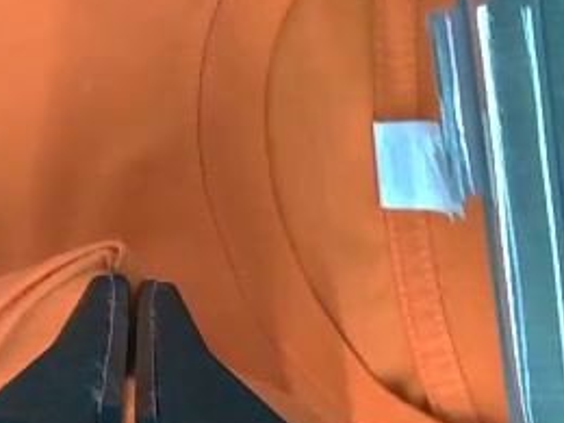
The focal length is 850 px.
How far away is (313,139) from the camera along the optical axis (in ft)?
0.841

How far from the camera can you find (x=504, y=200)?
0.541 feet

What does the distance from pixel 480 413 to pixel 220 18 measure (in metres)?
0.144

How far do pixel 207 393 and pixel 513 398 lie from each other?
0.105m

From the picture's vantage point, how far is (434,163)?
241mm

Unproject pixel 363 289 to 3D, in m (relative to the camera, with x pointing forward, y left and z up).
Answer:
(0.268, -0.024, -0.024)

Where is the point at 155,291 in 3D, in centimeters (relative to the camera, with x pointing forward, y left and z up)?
(12.9, 2.0, -1.2)

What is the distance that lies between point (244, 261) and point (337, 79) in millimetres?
63

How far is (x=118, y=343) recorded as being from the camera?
10.5cm

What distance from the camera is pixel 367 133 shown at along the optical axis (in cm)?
25.3

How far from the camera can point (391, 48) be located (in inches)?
9.71

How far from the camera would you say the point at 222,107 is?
0.834 ft

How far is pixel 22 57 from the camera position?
0.849 ft

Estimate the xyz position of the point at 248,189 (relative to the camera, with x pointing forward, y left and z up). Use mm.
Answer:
(261, 11, 7)

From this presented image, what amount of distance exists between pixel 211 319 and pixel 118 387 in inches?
7.23

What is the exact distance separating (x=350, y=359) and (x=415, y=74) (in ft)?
0.293

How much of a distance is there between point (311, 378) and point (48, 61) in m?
0.130

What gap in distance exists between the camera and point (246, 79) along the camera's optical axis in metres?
0.251
